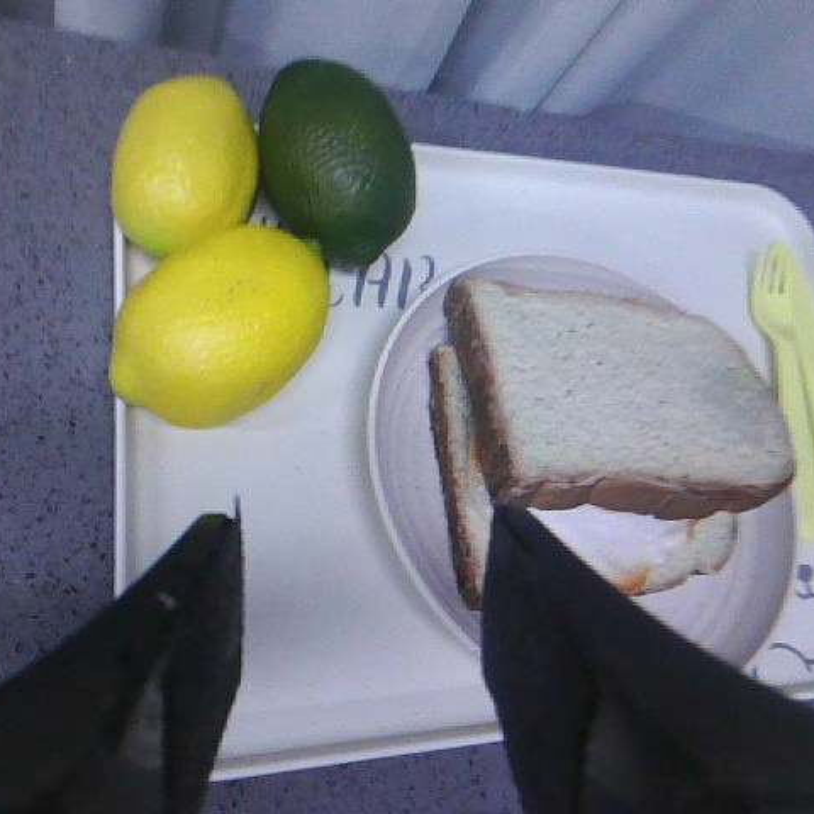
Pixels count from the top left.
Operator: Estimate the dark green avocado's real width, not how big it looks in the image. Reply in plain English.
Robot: The breadth of the dark green avocado is about 7.6 cm.
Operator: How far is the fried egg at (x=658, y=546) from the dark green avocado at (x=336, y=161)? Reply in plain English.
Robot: Taking depth into account, the fried egg and the dark green avocado are 20.7 cm apart.
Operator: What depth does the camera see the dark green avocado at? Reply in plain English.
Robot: The camera's distance to the dark green avocado comes out to 32.6 cm.
